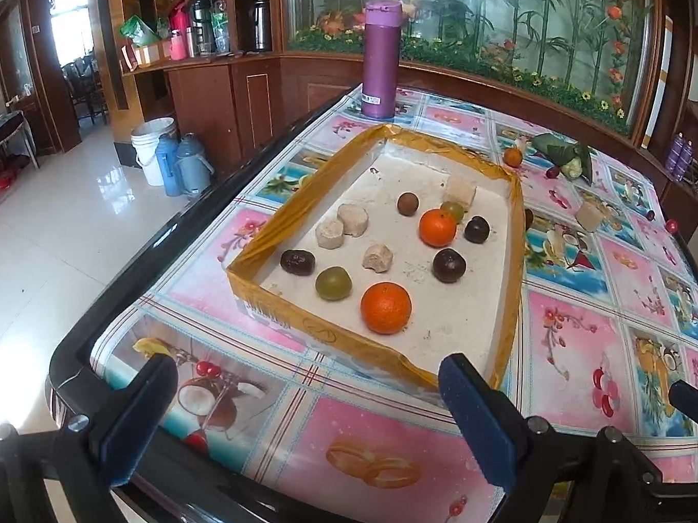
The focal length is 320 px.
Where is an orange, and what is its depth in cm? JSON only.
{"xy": [384, 303], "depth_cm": 19.8}
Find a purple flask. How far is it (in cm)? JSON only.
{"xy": [384, 15], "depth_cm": 37.7}
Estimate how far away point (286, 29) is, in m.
1.188
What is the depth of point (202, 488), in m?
0.134
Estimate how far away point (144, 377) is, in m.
0.084
